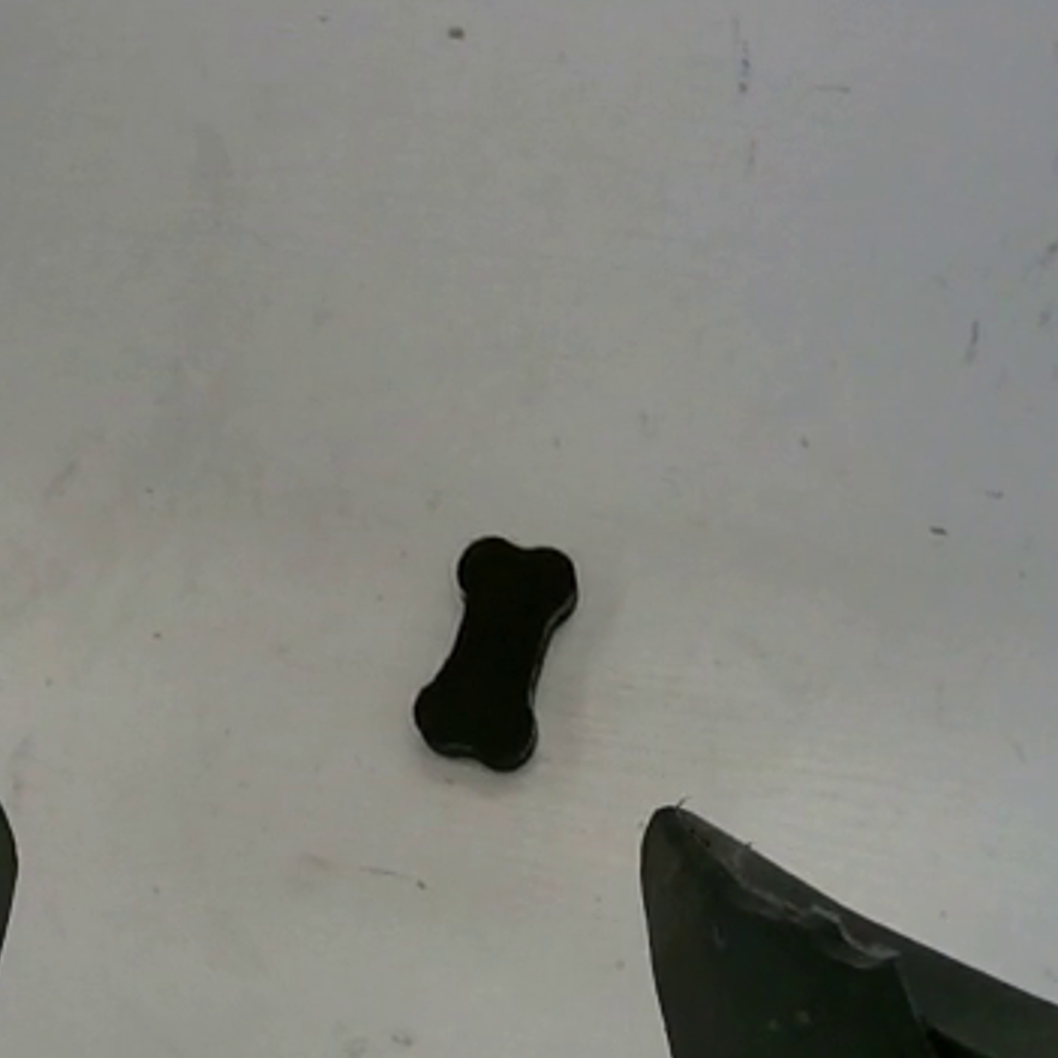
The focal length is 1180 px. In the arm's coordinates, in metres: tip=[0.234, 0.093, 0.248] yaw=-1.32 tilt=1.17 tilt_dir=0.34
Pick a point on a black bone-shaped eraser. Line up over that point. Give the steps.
Black bone-shaped eraser: pixel (524, 590)
Going straight down, the gripper lands at: (501, 953)
Gap right in the picture: about 0.011 m
Gap up in the picture: about 0.113 m
Picture right, in the arm's axes = (cos(yaw), sin(yaw)) = (cos(-1.32), sin(-1.32)) = (0.248, -0.969)
Picture up, in the arm's axes = (-sin(yaw), cos(yaw)) = (0.969, 0.248)
Move = gap right * picture right + gap up * picture up = 0.011 * (0.248, -0.969) + 0.113 * (0.969, 0.248) = (0.112, 0.017) m
New position = tip + move = (0.234, 0.093) + (0.112, 0.017) = (0.346, 0.110) m
Distance to move = sqrt(0.112^2 + 0.017^2) = 0.113 m
Lined up to begin with (within 0.02 m)? 0.113 >= 0.02, so no
